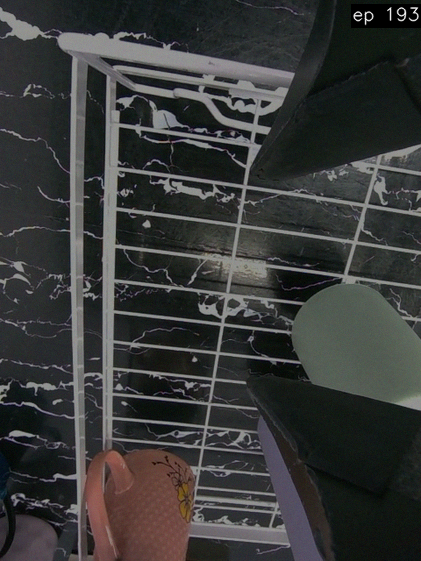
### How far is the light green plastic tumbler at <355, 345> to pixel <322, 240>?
0.112 m

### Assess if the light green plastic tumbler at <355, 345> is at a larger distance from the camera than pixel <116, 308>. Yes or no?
No

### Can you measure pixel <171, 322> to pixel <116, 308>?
0.051 m

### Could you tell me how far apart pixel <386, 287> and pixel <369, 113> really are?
0.248 m

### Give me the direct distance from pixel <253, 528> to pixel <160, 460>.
0.145 m

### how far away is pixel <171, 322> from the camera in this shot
0.312 m

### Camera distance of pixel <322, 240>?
0.286 m

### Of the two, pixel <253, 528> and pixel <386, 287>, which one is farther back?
Pixel <253, 528>

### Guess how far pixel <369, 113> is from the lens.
0.088 m

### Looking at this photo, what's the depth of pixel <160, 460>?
0.302 m

